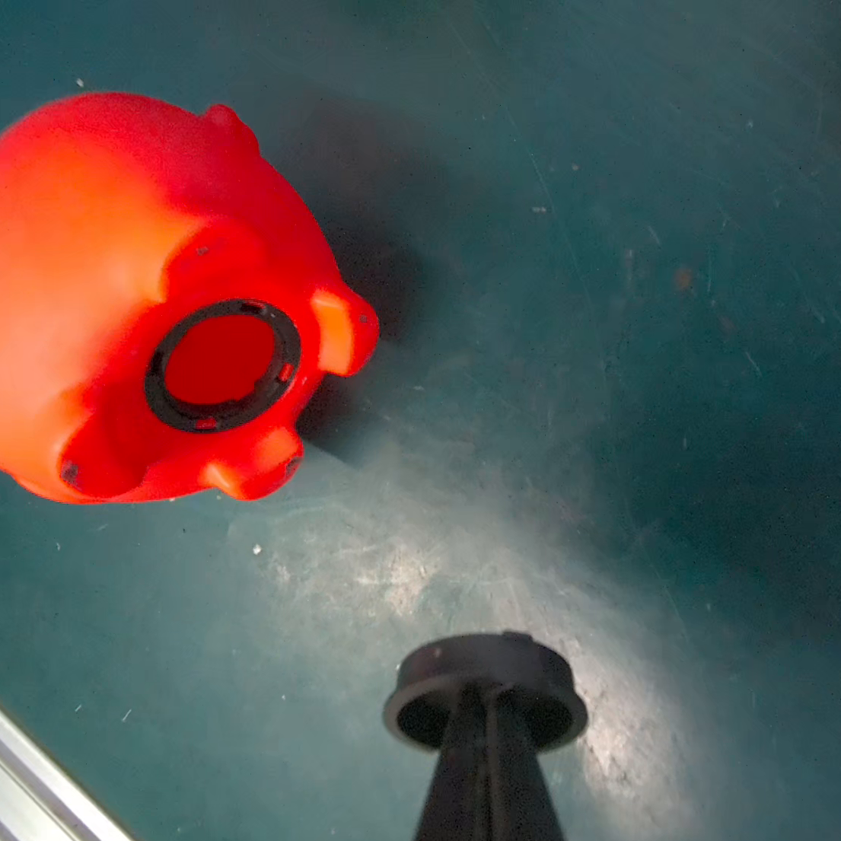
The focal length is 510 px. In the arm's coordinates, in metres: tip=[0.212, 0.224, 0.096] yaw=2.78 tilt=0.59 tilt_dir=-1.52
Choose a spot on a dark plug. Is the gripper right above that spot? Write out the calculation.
Dark plug: pixel (482, 661)
Spot straight below the gripper: (538, 606)
Gap right in the picture: about 0.002 m
Gap up in the picture: about 0.012 m (measured in the arm's xy plane; from this camera angle, the point appears below the landing spot)
Picture right, in the arm's axes = (cos(yaw), sin(yaw)) = (cos(2.78), sin(2.78)) = (-0.935, 0.354)
Picture up, in the arm's axes = (-sin(yaw), cos(yaw)) = (-0.354, -0.935)
Move = gap right * picture right + gap up * picture up = 0.002 * (-0.935, 0.354) + 0.012 * (-0.354, -0.935) = (-0.006, -0.011) m
Goal = tip + move = (0.212, 0.224) + (-0.006, -0.011) = (0.206, 0.213) m
Length of the move = sqrt((-0.006)^2 + (-0.011)^2) = 0.013 m
Lined up (within 0.02 m)? 0.013 < 0.02, so yes
